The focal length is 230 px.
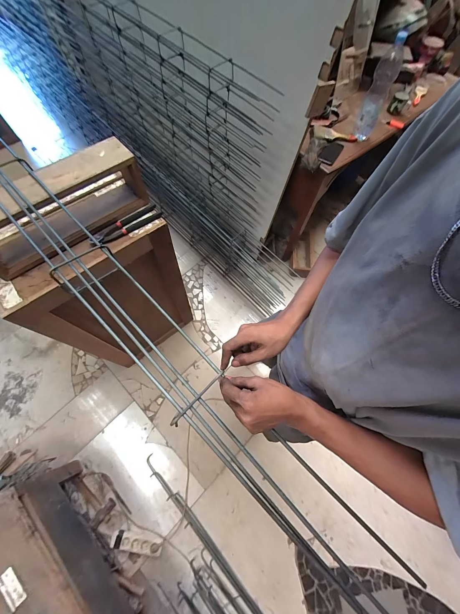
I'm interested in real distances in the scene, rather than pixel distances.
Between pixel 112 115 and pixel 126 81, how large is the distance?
0.51 metres

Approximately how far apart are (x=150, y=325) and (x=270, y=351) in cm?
93.9

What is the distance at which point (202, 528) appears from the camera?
1159 millimetres

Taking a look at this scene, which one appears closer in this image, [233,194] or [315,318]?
[315,318]

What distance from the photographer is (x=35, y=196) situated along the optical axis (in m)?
0.55

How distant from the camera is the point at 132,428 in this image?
1.30 metres

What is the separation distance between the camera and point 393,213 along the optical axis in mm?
271

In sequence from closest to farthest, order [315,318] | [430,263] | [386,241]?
[430,263]
[386,241]
[315,318]

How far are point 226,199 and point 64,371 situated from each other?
142.2cm

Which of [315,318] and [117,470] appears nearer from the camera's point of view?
[315,318]

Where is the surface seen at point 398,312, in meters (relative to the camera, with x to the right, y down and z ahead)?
(0.174, 0.005, 0.240)

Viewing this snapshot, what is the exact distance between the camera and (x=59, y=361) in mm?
1420

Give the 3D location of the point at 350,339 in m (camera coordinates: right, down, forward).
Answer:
(0.161, 0.044, 0.311)

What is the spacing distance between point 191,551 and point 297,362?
1287 millimetres

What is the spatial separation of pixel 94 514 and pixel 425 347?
63.13 inches

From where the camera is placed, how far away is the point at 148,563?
1.10m

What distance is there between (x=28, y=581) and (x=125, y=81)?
2347mm

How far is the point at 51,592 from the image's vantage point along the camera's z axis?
2.453 ft

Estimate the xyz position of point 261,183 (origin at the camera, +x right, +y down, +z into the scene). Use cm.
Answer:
(15.4, -61.1, 115.2)

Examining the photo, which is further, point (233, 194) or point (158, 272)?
point (233, 194)

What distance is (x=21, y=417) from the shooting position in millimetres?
1320

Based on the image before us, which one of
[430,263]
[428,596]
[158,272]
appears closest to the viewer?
[430,263]

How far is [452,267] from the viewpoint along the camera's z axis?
0.19m
